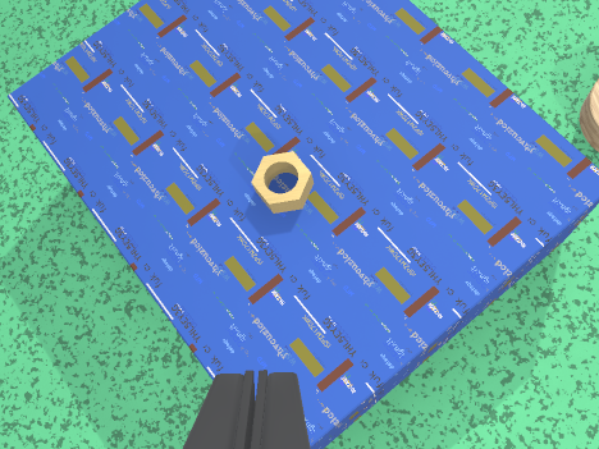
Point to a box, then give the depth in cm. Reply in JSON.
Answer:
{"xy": [370, 142], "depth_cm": 31.8}

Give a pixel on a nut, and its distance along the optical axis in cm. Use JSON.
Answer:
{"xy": [278, 168], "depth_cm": 31.2}

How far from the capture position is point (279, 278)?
0.986 feet

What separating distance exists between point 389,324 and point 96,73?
0.702ft

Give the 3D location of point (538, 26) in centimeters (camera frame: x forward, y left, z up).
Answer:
(43.6, -16.8, 14.0)

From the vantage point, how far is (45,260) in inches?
16.71

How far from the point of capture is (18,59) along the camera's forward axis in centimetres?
48.2

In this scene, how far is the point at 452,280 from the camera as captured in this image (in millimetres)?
290

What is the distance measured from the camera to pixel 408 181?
0.308 meters

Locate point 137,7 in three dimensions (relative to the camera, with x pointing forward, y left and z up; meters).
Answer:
(0.364, 0.094, 0.127)

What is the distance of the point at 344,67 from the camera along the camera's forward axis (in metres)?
0.334

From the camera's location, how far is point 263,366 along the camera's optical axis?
288mm

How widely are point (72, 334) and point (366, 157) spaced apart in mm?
228

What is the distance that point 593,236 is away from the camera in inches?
15.09
